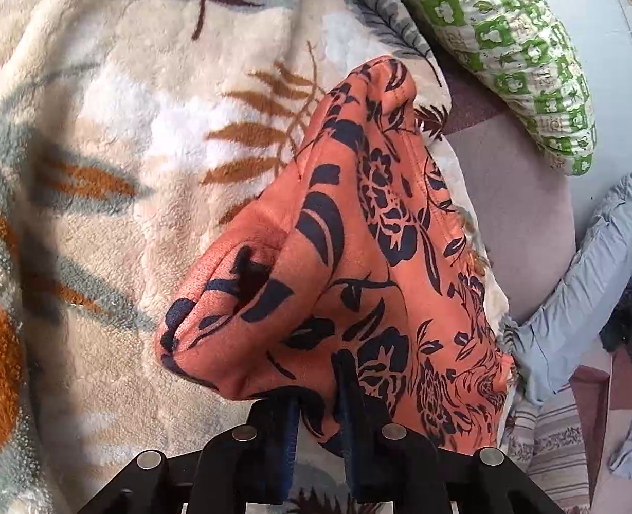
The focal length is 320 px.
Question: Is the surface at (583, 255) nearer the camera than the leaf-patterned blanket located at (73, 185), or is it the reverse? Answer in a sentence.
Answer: Checking the surface at (583, 255) against the leaf-patterned blanket located at (73, 185), the one with less depth is the leaf-patterned blanket located at (73, 185).

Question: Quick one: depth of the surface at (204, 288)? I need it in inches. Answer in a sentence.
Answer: The range from the camera to the surface at (204, 288) is 3.6 in.

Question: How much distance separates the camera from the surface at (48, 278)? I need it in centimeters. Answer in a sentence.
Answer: Relative to the camera, the surface at (48, 278) sits at a depth of 8.6 cm.

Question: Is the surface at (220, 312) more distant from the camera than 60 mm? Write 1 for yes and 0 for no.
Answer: 1

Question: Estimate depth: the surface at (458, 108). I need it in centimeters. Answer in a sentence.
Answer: The camera sees the surface at (458, 108) at a depth of 37.6 cm.

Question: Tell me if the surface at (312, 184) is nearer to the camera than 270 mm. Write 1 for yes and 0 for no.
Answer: 1

